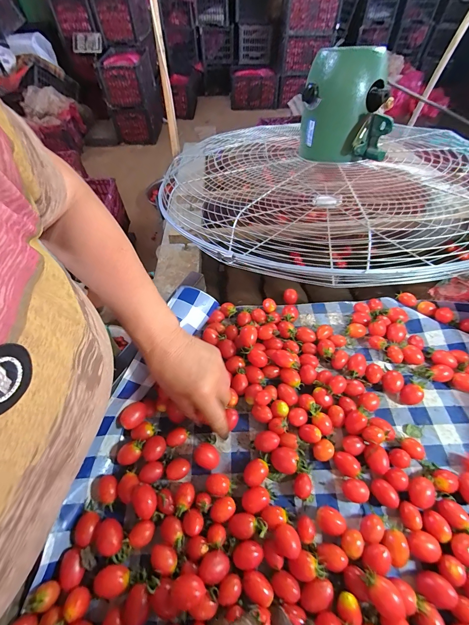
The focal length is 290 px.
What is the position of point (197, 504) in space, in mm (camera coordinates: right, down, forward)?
(-41, 213, 321)

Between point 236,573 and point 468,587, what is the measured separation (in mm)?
224

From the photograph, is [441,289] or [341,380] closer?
[341,380]

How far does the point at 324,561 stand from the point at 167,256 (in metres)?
0.57

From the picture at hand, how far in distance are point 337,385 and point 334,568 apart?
0.640 feet

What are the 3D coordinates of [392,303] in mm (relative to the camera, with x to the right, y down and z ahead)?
(278, -15, 508)

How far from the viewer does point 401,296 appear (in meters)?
0.51

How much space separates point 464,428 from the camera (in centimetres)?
38.0

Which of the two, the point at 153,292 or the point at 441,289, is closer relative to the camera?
the point at 153,292

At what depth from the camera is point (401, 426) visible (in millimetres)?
386

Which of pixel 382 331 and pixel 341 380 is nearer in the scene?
pixel 341 380

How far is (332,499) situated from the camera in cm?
33.7

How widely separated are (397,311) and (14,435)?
1.695 feet

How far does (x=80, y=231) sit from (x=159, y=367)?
6.64 inches

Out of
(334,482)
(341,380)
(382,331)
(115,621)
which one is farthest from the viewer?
(382,331)

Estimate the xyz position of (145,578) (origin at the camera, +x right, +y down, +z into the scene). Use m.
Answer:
(-0.087, 0.260, 0.282)

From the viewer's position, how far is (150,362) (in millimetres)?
325

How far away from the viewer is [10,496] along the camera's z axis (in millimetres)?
162

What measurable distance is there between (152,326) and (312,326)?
11.05 inches

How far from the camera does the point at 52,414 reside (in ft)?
0.57

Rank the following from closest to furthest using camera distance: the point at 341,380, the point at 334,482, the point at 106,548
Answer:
the point at 106,548 < the point at 334,482 < the point at 341,380

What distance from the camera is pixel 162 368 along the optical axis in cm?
32.3

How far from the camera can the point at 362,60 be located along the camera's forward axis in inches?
19.39
